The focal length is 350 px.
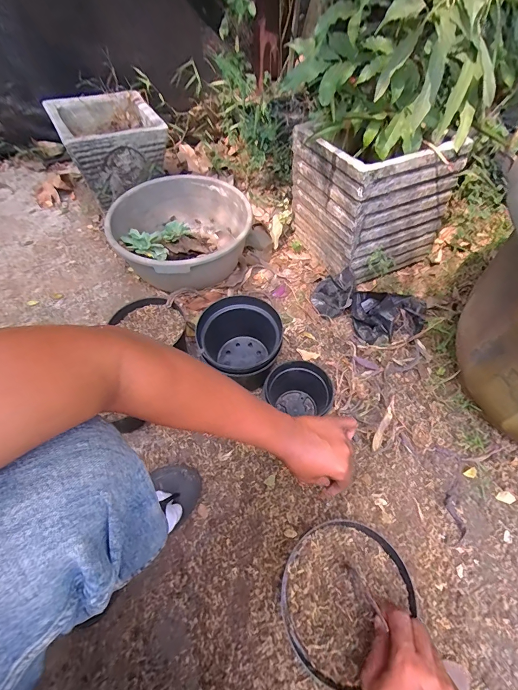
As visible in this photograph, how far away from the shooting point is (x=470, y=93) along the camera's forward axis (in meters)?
0.747

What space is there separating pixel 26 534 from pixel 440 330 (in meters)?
0.921

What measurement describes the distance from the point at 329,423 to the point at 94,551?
0.327m

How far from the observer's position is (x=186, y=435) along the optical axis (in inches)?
29.54

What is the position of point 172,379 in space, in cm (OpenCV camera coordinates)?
(-7.7, 3.1, 31.1)

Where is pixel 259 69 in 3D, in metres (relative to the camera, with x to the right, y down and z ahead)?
(0.001, -1.067, 1.349)

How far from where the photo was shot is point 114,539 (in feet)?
0.859

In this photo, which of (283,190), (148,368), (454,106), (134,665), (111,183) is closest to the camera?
(148,368)

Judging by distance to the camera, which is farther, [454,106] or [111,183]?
[111,183]

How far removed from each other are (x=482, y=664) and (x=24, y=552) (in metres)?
0.704

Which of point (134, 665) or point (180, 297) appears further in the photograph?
point (180, 297)

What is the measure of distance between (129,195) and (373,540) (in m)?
1.023

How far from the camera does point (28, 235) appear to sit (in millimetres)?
1186

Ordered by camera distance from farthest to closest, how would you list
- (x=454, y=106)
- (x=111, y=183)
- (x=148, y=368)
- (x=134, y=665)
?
(x=111, y=183), (x=454, y=106), (x=134, y=665), (x=148, y=368)

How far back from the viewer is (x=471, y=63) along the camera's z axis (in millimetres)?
684

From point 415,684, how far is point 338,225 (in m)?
0.843

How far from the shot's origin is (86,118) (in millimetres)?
1111

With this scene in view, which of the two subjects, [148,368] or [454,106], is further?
[454,106]

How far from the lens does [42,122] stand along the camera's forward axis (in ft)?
5.317

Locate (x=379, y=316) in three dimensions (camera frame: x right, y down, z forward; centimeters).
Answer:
(29.5, -7.0, 85.5)

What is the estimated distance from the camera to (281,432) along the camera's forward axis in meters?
0.424

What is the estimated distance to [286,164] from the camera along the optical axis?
1.198m

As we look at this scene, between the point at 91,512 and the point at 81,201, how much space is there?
4.533ft
